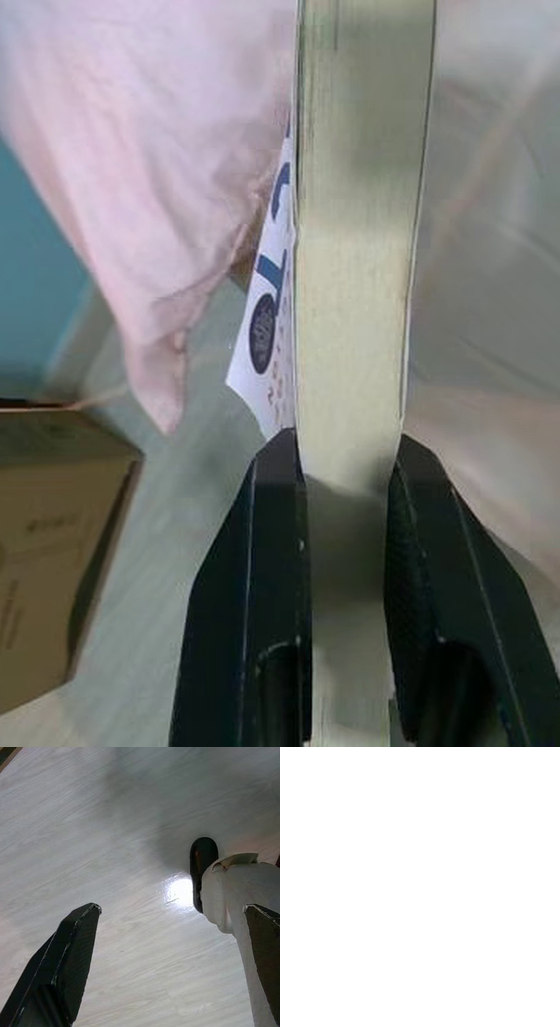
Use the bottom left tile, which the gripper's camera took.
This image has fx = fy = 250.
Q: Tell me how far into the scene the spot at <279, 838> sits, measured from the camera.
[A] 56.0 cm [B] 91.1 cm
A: A
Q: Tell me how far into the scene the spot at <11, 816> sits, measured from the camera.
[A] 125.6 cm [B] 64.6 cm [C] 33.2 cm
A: B
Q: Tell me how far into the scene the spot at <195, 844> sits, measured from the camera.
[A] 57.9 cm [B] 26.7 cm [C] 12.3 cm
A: A
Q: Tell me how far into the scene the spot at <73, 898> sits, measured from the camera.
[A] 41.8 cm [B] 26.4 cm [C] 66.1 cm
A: C
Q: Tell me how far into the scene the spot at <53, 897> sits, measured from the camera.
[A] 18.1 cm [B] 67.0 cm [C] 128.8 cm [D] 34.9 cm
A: B
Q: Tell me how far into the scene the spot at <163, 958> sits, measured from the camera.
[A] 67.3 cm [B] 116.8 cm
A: A
